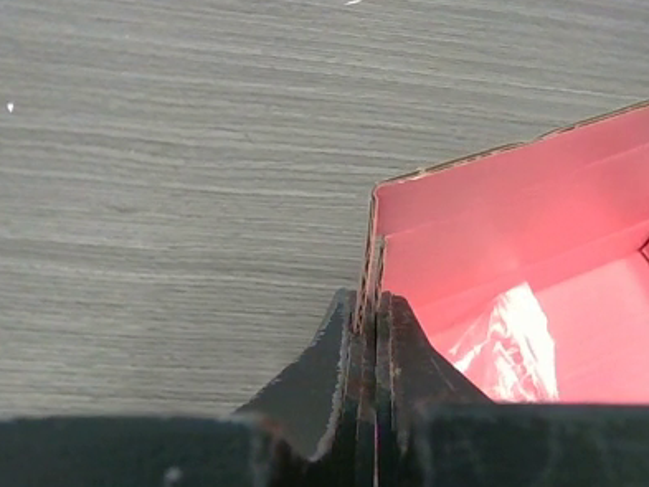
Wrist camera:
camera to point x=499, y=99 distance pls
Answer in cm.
around 28.2 cm
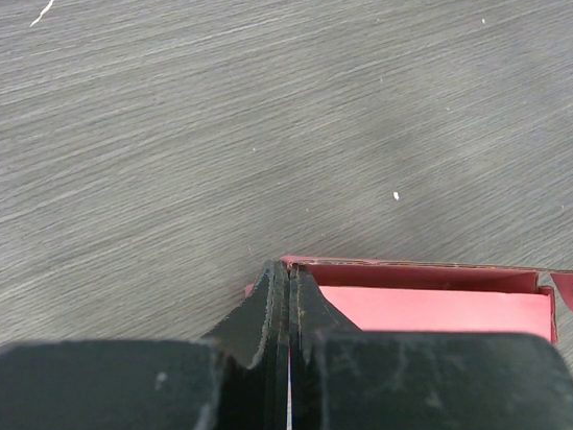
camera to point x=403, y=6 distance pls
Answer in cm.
around 30.6 cm
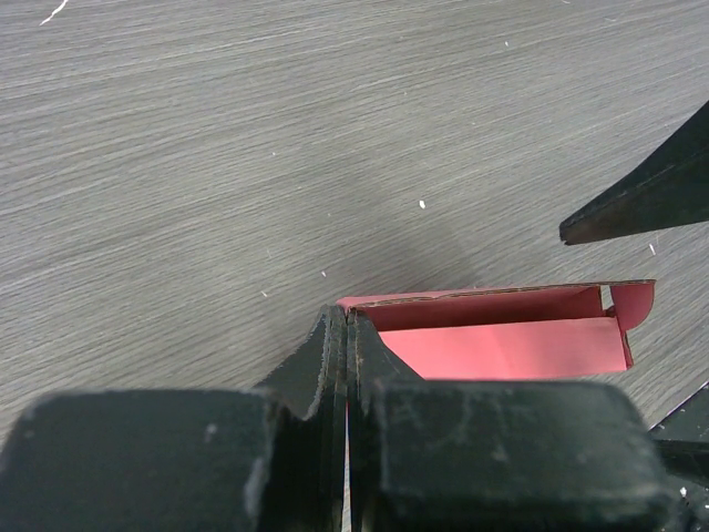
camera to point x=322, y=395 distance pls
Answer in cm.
around 7.8 cm
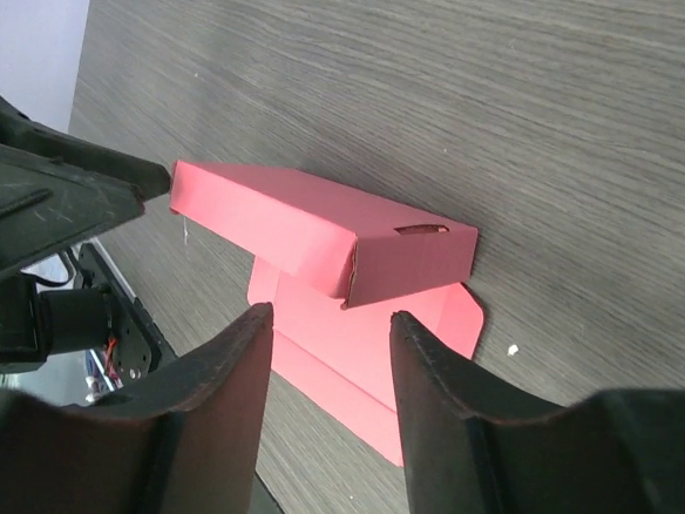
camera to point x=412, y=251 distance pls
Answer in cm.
around 17.2 cm
